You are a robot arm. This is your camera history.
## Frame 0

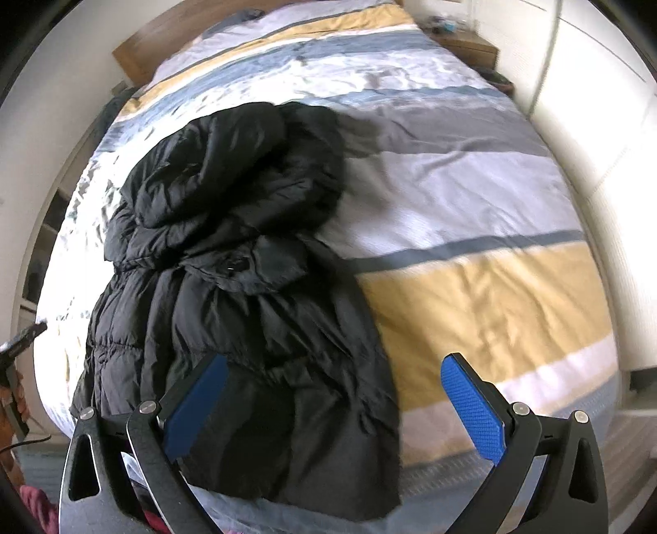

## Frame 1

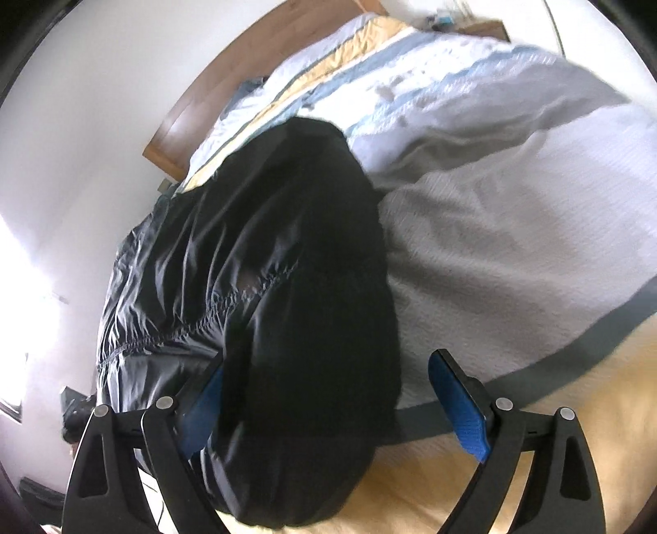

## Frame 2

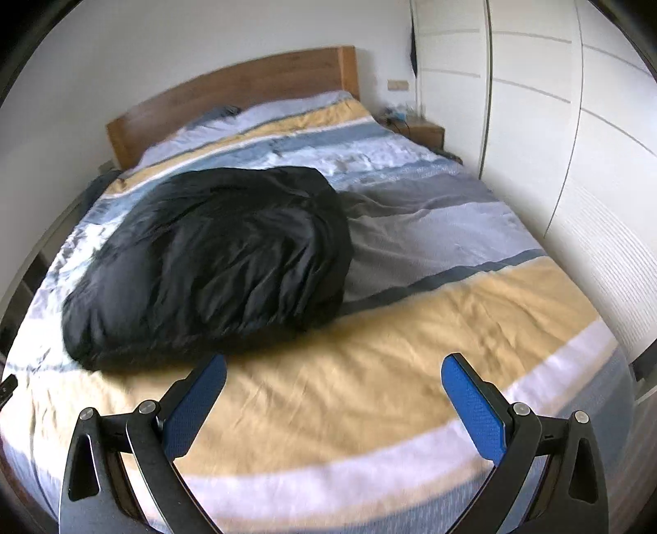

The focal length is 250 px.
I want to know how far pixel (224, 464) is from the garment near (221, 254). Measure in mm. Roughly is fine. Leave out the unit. 230
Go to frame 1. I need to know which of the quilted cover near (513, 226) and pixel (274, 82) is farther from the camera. pixel (274, 82)
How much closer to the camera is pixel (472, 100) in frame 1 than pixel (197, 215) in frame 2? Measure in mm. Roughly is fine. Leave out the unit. 78
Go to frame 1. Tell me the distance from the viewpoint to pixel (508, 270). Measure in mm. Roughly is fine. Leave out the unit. 121
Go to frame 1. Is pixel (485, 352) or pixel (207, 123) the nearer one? pixel (485, 352)
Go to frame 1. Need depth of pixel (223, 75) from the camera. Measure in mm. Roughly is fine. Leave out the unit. 1010
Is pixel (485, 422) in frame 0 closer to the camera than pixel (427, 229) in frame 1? Yes.
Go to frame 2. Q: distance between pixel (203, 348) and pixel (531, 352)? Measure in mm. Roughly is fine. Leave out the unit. 395
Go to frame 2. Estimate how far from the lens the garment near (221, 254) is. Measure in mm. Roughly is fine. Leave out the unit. 259
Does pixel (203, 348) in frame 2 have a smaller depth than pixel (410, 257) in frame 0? Yes.
